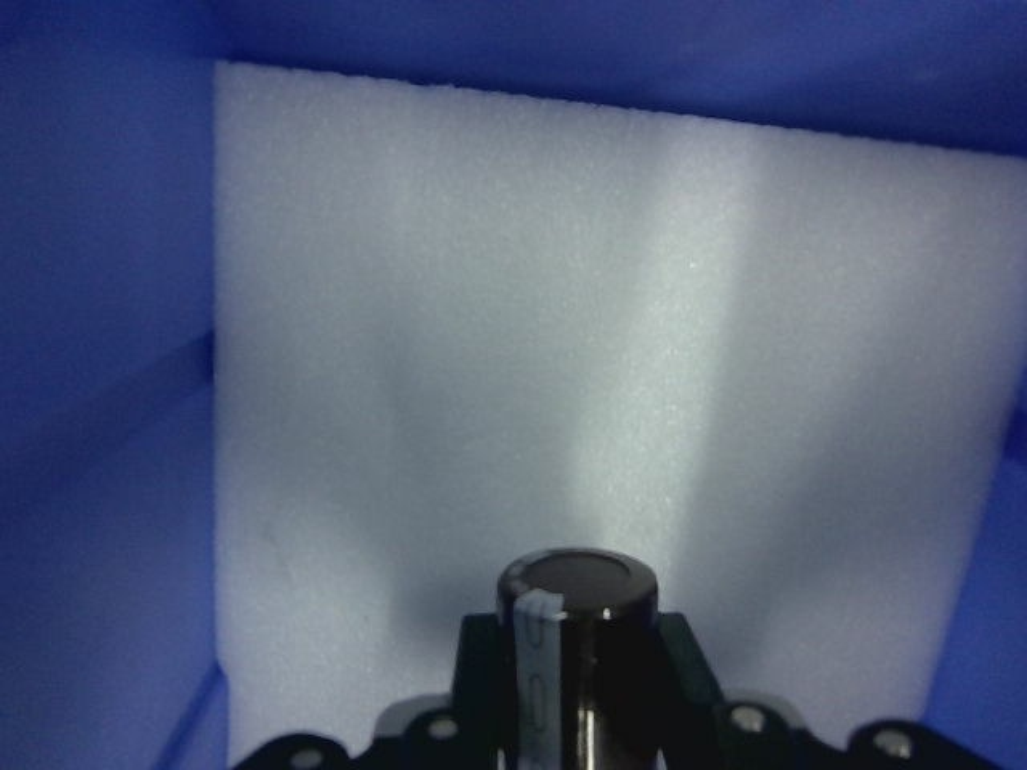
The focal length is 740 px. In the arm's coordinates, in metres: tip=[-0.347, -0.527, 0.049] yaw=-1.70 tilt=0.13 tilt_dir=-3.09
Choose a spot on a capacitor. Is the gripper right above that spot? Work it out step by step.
Capacitor: at (578, 589)
Spot straight below the gripper: (560, 581)
Gap right in the picture ≈ 0.000 m
Gap up in the picture ≈ 0.026 m
Picture right, in the arm's axes = (cos(yaw), sin(yaw)) = (cos(-1.70), sin(-1.70)) = (-0.129, -0.992)
Picture up, in the arm's axes = (-sin(yaw), cos(yaw)) = (0.992, -0.129)
Move = gap right × picture right + gap up × picture up = 0.000 × (-0.129, -0.992) + 0.026 × (0.992, -0.129) = (0.026, -0.003) m
Target = tip + move = (-0.347, -0.527) + (0.026, -0.003) = (-0.321, -0.530) m
Length of the move = √(0.026² + (-0.003)²) = 0.026 m
Lined up (within 0.02 m)? 0.026 ≥ 0.02, so no
